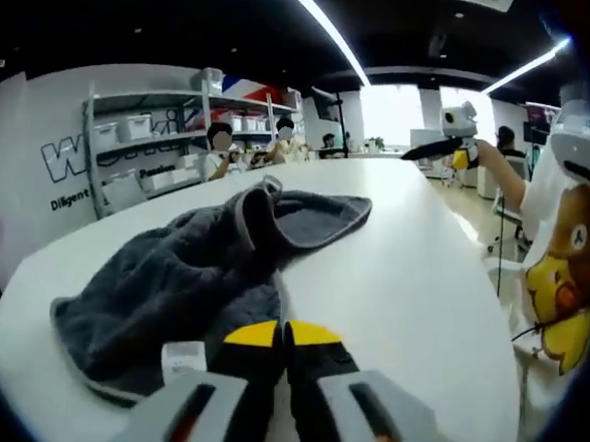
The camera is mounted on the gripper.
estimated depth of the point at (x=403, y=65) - 11.9 ft
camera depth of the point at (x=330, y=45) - 9.9 ft
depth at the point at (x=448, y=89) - 12.4 ft
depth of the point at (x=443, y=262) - 0.7 ft
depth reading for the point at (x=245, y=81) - 11.8 ft
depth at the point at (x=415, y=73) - 13.0 ft
